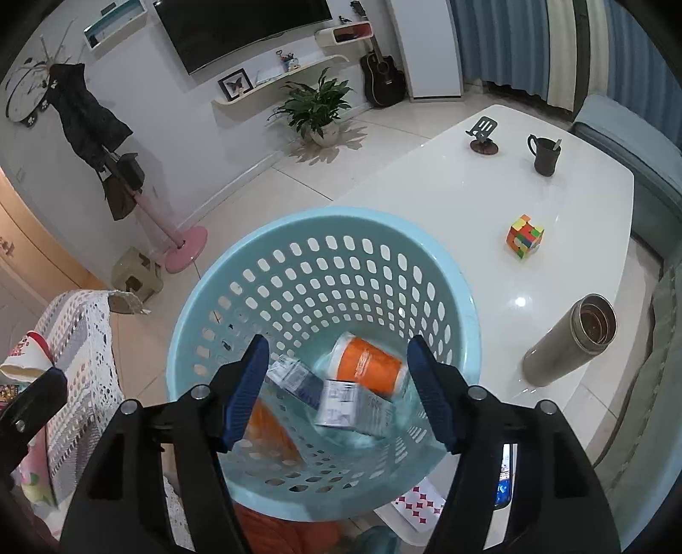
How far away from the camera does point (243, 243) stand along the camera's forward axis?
26.7 cm

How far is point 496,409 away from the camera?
0.063 metres

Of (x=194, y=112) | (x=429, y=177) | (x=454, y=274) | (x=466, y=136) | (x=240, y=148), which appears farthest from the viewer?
(x=240, y=148)

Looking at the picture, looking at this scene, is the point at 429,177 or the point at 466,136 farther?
the point at 466,136

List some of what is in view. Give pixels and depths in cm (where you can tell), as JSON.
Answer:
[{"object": "orange paper cup", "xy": [368, 365]}, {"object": "orange wrapper", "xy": [268, 426]}, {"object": "white table", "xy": [447, 200], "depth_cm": 56.4}, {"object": "dark mug", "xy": [545, 156], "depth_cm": 48.1}, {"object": "light blue perforated basket", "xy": [323, 214], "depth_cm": 25.5}, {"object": "colour cube", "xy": [525, 237], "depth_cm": 39.8}]

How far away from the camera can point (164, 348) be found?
109.4 centimetres

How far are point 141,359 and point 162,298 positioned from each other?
0.389 m

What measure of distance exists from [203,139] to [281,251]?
5.179 ft

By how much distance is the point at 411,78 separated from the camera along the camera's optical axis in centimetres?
166.5

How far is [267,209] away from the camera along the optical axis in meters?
1.432

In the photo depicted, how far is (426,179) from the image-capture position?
0.623 m

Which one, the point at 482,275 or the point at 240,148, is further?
the point at 240,148

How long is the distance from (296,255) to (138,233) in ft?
5.616

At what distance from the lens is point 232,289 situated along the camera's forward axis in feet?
0.908

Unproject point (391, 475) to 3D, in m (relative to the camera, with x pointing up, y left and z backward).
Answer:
(-0.117, -0.030, -0.120)

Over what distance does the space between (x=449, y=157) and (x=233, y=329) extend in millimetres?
701

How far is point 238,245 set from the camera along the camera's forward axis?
0.268 m

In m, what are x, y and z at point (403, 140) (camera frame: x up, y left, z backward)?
(0.870, -0.401, -1.491)
